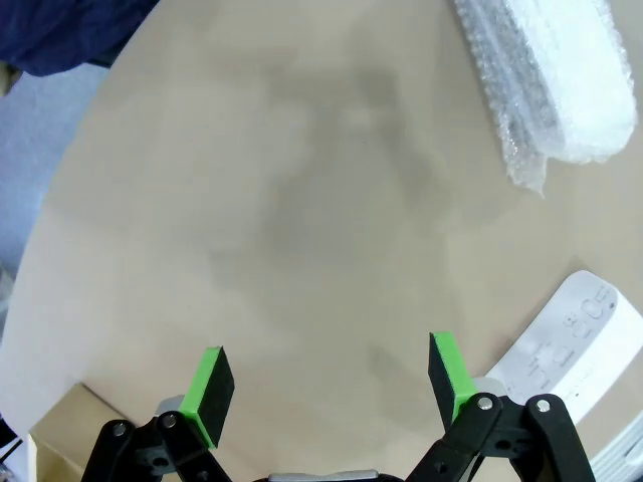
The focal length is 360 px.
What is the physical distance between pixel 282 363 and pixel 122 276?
5.60 inches

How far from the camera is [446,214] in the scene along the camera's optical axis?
227 mm

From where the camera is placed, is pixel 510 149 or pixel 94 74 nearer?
pixel 510 149

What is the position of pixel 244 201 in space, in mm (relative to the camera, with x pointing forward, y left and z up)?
(234, 53, 29)

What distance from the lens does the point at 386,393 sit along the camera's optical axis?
0.264 m

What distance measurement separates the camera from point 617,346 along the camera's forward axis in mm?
170

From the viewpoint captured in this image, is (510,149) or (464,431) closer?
(464,431)

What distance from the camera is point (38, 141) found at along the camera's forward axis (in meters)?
1.146

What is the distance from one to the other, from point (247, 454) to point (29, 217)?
1578mm

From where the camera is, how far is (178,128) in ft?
0.737

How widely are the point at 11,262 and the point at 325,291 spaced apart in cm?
184.7

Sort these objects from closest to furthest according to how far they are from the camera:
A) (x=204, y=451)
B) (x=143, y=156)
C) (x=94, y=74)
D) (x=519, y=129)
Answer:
(x=204, y=451)
(x=519, y=129)
(x=143, y=156)
(x=94, y=74)

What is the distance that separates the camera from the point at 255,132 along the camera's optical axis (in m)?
0.223

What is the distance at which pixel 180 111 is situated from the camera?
22.2cm

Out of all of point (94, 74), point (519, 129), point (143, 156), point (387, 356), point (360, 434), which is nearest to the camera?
point (519, 129)

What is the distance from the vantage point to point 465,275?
0.237 m

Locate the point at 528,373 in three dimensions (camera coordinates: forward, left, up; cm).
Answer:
(20.9, -13.7, -8.5)

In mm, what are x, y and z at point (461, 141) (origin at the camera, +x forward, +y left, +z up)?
(215, -87, 67)

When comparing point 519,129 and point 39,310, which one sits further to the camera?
point 39,310

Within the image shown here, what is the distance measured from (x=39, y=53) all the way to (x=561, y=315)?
49.5 centimetres

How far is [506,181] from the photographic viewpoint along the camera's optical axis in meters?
0.219

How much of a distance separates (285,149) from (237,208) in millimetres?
50

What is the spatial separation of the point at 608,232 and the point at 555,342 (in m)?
0.100
